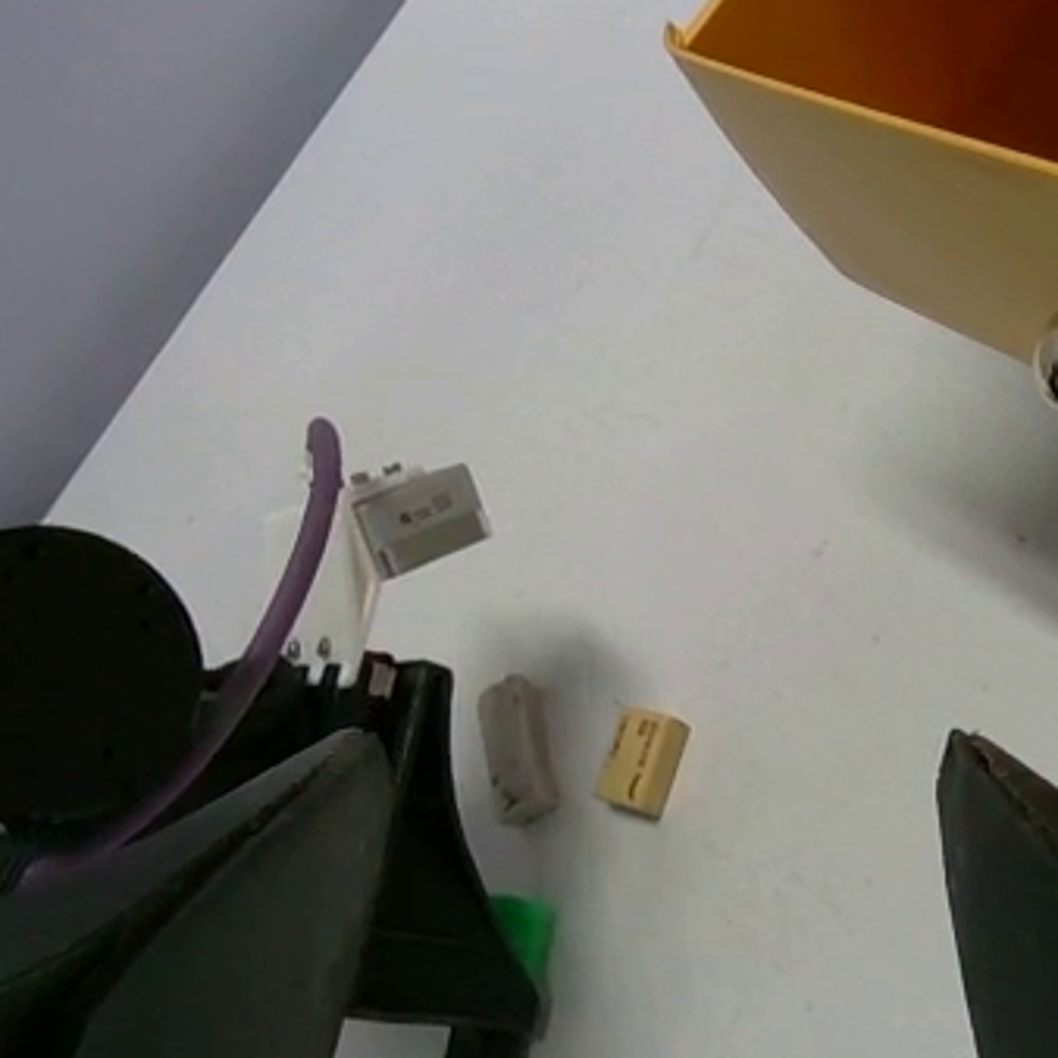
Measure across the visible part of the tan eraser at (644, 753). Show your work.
Actual span ≈ 3.3 cm
Opposite edges: (626, 809), (658, 714)
Span in pixels = √((658 - 626)² + (809 - 714)²) = 100 px
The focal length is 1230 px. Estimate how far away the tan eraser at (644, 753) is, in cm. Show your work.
Depth = focal length · actual span / span in pixels = 1230 · 3.3 / 100 = 40.6 cm
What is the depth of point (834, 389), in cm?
43.1
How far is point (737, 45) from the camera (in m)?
0.257
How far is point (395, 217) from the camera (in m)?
0.653
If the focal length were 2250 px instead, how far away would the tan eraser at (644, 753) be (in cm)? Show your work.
Depth = focal length · actual span / span in pixels = 2250 · 3.3 / 100 = 74.2 cm
